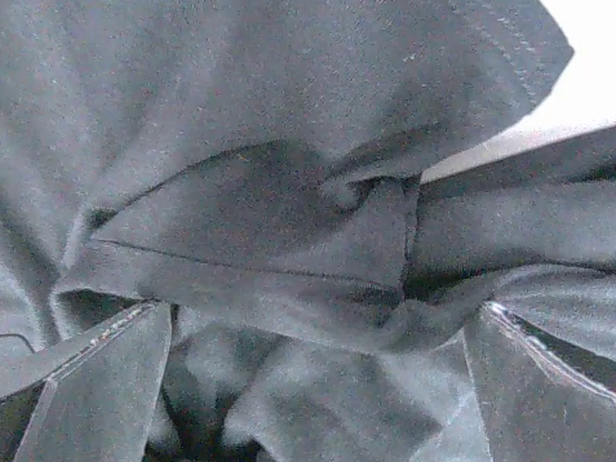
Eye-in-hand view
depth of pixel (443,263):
0.146 m
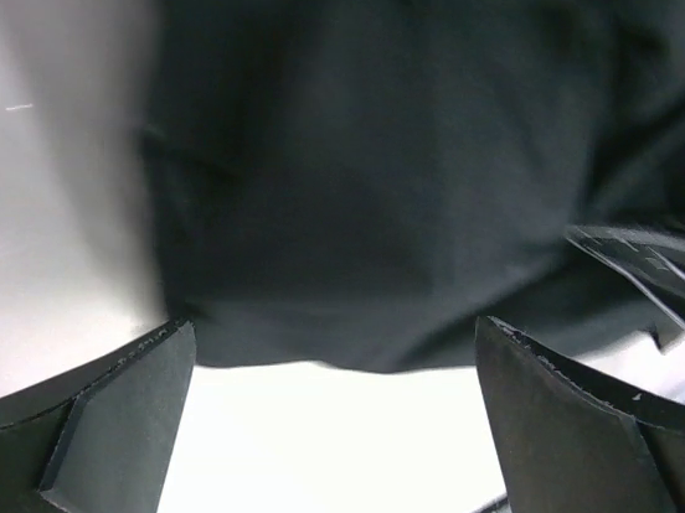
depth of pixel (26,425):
0.069 m
